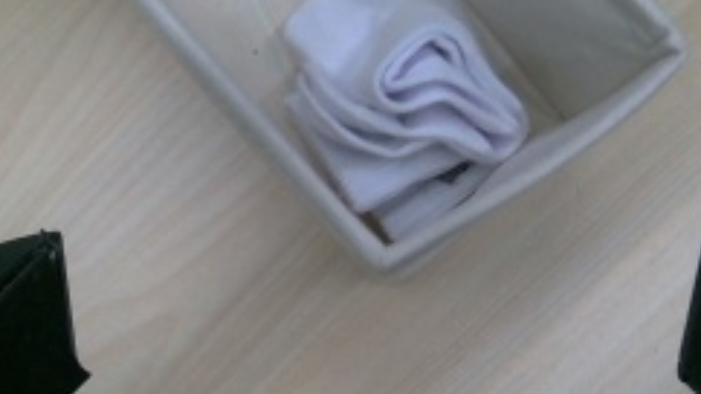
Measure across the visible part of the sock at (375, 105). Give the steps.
Physical size ~ 6.3 cm
Opposite edges: (311, 144), (477, 44)
Size in pixels = sqrt((477 - 311)**2 + (144 - 44)**2) = 194 px
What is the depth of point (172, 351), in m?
0.270
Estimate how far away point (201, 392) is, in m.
0.267
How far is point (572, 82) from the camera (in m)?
0.219
